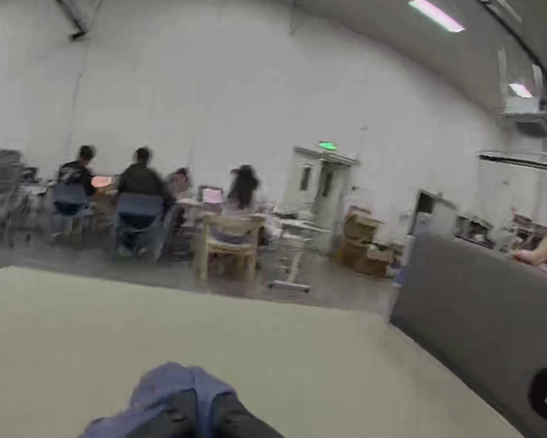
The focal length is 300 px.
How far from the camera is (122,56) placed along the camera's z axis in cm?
498.1

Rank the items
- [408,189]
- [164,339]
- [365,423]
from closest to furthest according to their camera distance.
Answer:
[365,423] → [164,339] → [408,189]

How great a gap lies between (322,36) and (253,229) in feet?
18.58

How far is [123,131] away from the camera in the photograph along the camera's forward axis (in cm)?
519.3

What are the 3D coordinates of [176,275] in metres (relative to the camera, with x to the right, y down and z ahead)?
(-1.034, 0.599, 2.994)

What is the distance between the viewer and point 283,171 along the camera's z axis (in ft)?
20.74

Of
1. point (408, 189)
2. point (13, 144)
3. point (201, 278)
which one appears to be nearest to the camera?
point (201, 278)

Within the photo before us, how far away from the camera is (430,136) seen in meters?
7.50

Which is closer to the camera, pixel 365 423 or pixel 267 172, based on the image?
pixel 365 423

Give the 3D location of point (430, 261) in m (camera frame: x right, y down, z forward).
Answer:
(0.784, 0.173, 1.344)

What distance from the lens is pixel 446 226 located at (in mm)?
8263

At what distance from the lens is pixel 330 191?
7.13 metres

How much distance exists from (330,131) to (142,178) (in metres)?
4.81

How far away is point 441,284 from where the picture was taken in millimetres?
1241

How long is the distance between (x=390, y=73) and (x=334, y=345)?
7.75 m

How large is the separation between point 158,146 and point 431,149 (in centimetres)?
700.1

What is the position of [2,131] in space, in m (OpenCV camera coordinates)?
(-5.470, -2.208, 4.273)

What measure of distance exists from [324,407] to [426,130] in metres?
8.45

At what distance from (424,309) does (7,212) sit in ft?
13.08

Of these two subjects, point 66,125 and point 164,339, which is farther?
point 66,125

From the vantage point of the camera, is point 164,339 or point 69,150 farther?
point 69,150

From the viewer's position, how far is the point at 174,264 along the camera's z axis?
336.1 cm

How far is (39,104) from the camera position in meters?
4.52
